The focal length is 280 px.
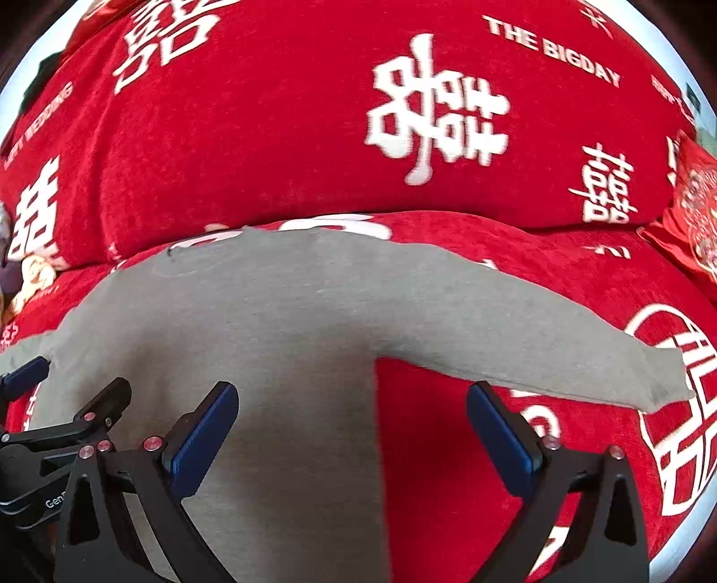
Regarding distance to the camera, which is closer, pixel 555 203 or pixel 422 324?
pixel 422 324

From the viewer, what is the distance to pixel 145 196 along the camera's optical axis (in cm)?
30.9

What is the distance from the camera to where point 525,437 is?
0.224 ft

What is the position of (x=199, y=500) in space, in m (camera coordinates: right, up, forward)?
(-0.097, -0.123, 0.122)

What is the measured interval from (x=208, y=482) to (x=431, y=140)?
0.391 meters

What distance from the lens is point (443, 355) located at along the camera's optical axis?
185 mm

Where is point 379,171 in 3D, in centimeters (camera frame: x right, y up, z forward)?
(3.4, 16.7, 31.1)

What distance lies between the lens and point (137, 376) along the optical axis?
186mm

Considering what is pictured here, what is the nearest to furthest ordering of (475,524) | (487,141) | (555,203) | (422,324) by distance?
(475,524) < (422,324) < (487,141) < (555,203)

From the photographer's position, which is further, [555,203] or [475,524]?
[555,203]

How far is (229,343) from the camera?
20.6cm

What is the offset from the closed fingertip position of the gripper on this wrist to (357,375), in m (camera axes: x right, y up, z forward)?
(0.002, -0.009, 0.049)

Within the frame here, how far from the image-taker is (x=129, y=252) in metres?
0.390

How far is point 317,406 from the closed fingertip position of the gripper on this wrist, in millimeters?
49

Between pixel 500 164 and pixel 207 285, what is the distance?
0.392m

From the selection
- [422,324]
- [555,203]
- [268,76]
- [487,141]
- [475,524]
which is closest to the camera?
[475,524]

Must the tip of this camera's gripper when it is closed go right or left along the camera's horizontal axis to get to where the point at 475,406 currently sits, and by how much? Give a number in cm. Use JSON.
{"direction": "right", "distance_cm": 5.0}

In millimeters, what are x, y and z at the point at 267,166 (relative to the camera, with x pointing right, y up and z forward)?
(-105, 174, 302)

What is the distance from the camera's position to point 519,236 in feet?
1.086

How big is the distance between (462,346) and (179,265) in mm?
343

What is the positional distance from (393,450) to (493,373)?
0.088 m

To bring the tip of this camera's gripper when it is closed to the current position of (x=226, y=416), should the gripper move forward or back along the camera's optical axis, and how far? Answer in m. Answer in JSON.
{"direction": "back", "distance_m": 0.028}

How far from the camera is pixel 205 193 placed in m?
0.321

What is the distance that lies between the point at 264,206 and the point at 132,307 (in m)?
0.221

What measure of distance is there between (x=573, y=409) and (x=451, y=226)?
0.868 ft

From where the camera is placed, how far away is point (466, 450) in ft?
0.472

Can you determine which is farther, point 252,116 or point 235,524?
point 252,116
